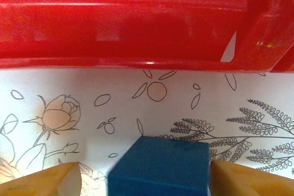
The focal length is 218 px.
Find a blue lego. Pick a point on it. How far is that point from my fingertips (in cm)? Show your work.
Where the fingertips would meet: at (145, 172), depth ≈ 9.3 cm
Blue lego: at (160, 179), depth ≈ 7.0 cm
Ahead = object depth - fingertip depth = 7.0 - 9.3 = -2.3 cm
Right of the fingertips ≈ 0.5 cm
Down from the fingertips ≈ -0.6 cm
Distance = √(ahead² + right² + down²) = √((-2.3)² + 0.5² + (-0.6)²) = 2.4 cm
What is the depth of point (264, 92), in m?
0.103
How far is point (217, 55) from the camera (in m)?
0.066
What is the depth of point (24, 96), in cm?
10.1
